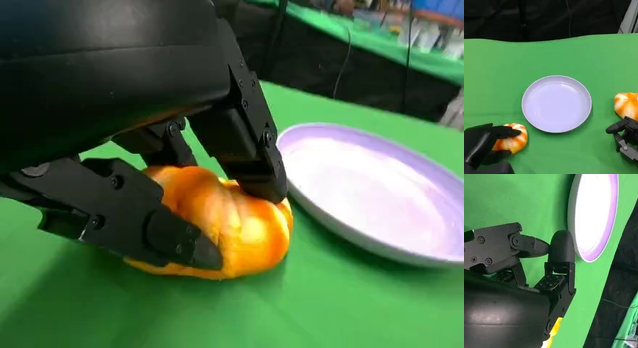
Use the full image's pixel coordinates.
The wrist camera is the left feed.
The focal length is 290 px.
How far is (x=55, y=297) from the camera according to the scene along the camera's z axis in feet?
0.448

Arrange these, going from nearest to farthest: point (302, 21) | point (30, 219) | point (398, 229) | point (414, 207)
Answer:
1. point (30, 219)
2. point (398, 229)
3. point (414, 207)
4. point (302, 21)

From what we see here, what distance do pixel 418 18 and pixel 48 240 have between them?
113.1cm

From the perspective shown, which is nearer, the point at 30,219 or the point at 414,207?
the point at 30,219

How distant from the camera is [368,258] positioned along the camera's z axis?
0.662 feet

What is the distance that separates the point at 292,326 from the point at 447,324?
0.320 ft

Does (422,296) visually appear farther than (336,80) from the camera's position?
No

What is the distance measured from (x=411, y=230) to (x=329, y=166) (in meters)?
0.094

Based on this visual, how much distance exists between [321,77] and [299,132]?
690 mm

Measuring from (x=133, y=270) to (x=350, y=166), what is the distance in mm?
236

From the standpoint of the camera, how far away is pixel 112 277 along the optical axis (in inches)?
5.96

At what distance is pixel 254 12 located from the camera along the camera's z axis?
2.734 feet

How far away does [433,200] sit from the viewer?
0.275 meters

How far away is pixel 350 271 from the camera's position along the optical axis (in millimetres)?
189

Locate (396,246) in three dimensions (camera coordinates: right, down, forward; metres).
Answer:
(0.103, 0.046, 0.181)

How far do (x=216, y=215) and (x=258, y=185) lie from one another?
0.026 metres

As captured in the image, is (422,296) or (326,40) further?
(326,40)

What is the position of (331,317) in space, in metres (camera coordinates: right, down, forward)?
(0.053, 0.080, 0.157)

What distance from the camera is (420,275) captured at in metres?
0.198

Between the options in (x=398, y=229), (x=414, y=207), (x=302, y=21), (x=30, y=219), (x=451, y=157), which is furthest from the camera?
(x=302, y=21)

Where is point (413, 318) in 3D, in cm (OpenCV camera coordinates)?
(10.4, 8.5, 16.6)

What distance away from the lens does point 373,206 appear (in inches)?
9.82

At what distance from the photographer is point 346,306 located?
165 mm
